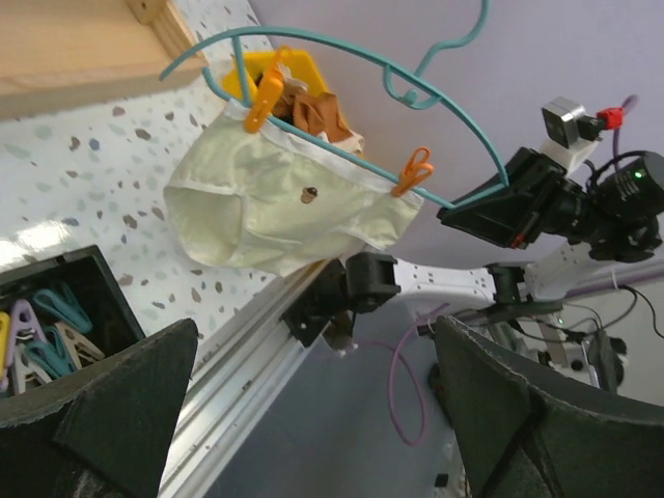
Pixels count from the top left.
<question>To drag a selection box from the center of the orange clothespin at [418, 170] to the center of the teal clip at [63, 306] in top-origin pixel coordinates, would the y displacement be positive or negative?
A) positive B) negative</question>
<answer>A</answer>
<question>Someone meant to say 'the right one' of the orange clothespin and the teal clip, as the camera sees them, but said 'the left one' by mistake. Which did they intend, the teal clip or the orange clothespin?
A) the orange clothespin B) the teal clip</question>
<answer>A</answer>
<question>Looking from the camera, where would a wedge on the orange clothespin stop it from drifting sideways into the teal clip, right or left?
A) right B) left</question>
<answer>B</answer>
